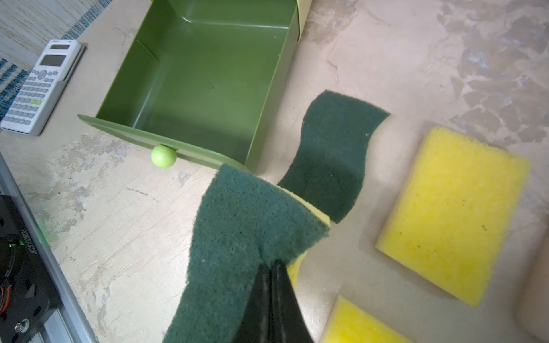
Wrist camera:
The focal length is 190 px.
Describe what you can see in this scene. An open, empty green drawer with a round light-green knob sits on a pale, patchy surface. Yellow sponges and dark-green scouring material lie near it, with the dark gripper at the bottom of the view. A white calculator is off to the upper left.
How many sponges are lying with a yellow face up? Two
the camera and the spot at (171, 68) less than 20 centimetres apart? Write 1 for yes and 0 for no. 0
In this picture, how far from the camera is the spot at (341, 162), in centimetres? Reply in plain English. Somewhere near 17.8 centimetres.
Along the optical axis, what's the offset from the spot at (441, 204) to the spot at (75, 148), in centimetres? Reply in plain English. It's 13.3 centimetres farther away.
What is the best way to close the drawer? Push gently on its front or knob
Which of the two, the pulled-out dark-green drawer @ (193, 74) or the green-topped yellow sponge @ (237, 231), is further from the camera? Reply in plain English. The pulled-out dark-green drawer is more distant.
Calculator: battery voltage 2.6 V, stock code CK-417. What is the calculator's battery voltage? 2.6 V
